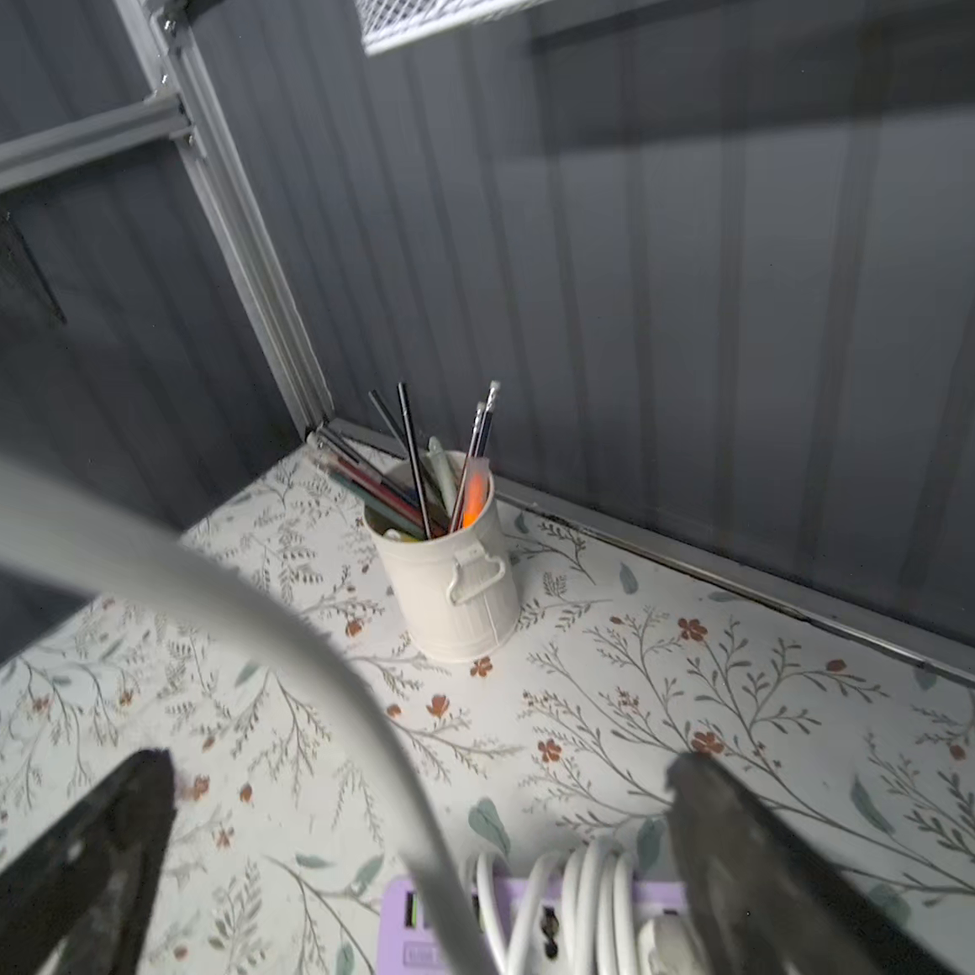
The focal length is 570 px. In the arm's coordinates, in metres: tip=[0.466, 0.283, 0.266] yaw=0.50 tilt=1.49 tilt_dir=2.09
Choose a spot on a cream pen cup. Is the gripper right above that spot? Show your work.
Cream pen cup: pixel (447, 577)
Going straight down, the gripper lands: below the image
Gap right in the image ~ -0.027 m
Gap up in the image ~ 0.218 m
Image right, in the arm's axes = (cos(yaw), sin(yaw)) = (cos(0.50), sin(0.50)) = (0.878, 0.479)
Image up, in the arm's axes = (-sin(yaw), cos(yaw)) = (-0.479, 0.878)
Move = gap right * image right + gap up * image up = -0.027 * (0.878, 0.479) + 0.218 * (-0.479, 0.878) = (-0.128, 0.178) m
Target = tip + move = (0.466, 0.283) + (-0.128, 0.178) = (0.338, 0.461) m
Length of the move = sqrt((-0.128)**2 + 0.178**2) = 0.219 m
Lined up (within 0.02 m)? 0.219 >= 0.02, so no
